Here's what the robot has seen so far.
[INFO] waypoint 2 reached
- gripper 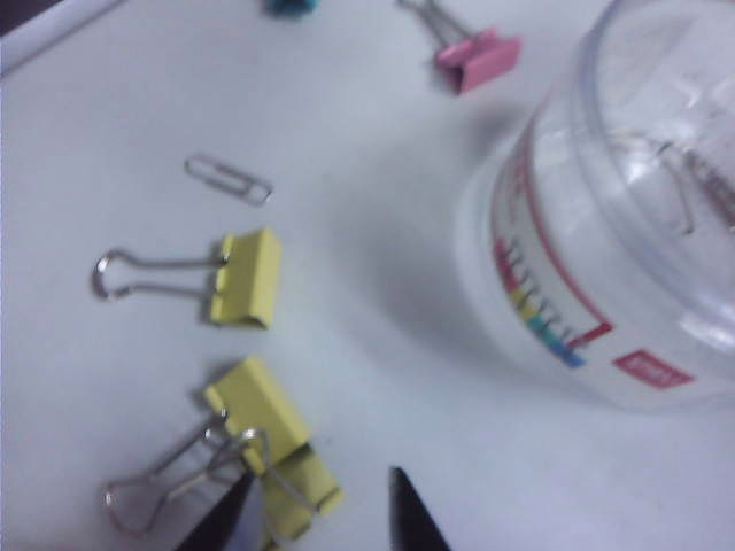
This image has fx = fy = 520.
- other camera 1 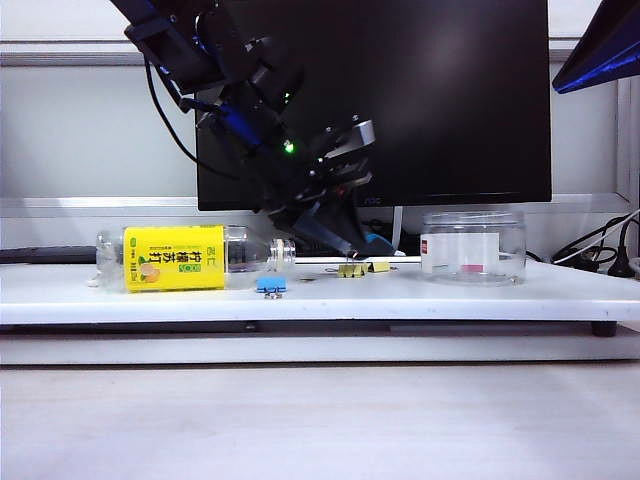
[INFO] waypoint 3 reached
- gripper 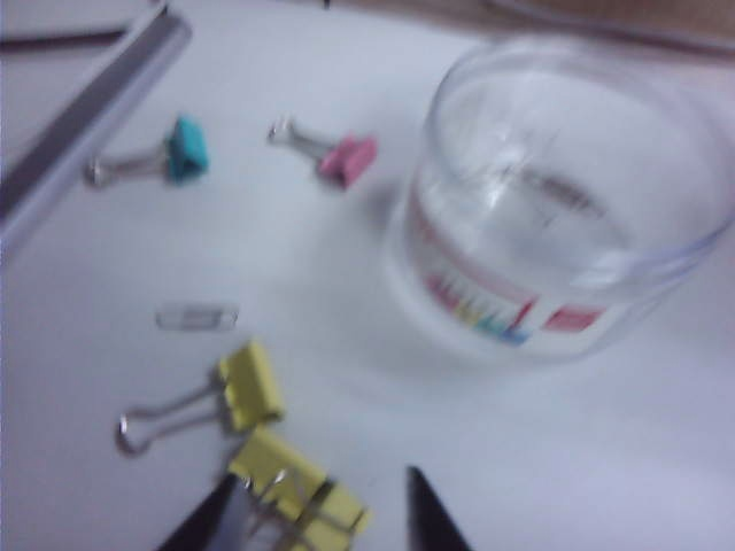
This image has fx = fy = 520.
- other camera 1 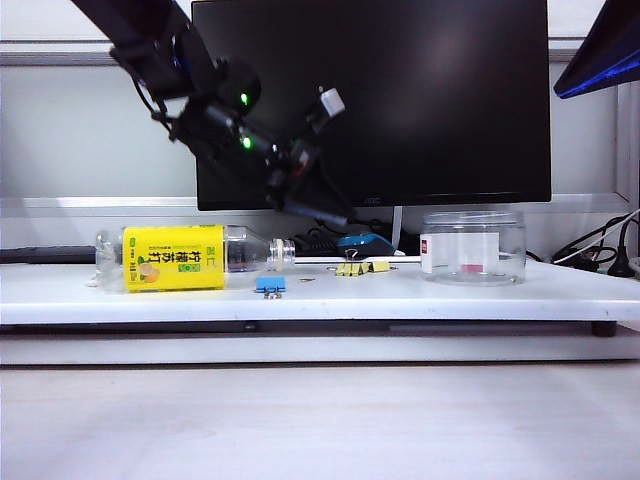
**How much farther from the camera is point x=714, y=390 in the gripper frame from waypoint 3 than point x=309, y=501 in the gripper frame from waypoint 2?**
6.1 cm

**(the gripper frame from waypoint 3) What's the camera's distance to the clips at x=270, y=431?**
About 16.9 cm

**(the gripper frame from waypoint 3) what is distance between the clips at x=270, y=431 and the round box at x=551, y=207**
About 15.1 cm

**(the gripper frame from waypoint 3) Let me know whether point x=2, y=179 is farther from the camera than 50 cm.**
No

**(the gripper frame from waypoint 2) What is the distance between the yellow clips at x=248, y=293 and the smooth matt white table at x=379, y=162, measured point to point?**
About 6.2 cm

